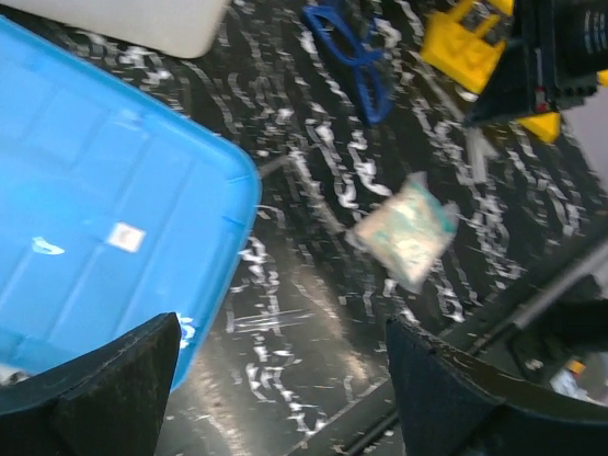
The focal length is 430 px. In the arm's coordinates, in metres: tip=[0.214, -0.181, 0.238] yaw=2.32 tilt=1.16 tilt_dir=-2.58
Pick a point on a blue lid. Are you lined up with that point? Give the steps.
Blue lid: pixel (92, 214)
Spot straight below the gripper: (173, 354)
Error right in the image ≈ -0.073 m
Error up in the image ≈ 0.106 m
Image right, in the arm's axes = (cos(yaw), sin(yaw)) = (cos(2.32), sin(2.32)) = (-0.681, 0.732)
Image up, in the arm's axes = (-sin(yaw), cos(yaw)) = (-0.732, -0.681)
Move = error right · image right + error up · image up = -0.073 · (-0.681, 0.732) + 0.106 · (-0.732, -0.681) = (-0.028, -0.126) m
New position = tip + move = (0.214, -0.181) + (-0.028, -0.126) = (0.186, -0.307) m
Distance to move = √((-0.028)² + (-0.126)²) = 0.129 m
Lined up (within 0.02 m)? 0.129 ≥ 0.02, so no
